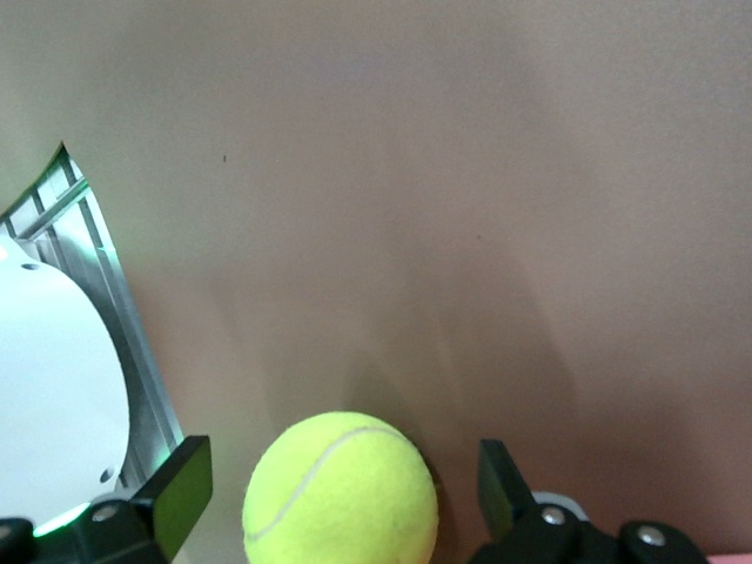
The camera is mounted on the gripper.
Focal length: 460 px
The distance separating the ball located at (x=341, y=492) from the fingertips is 0.033 metres.
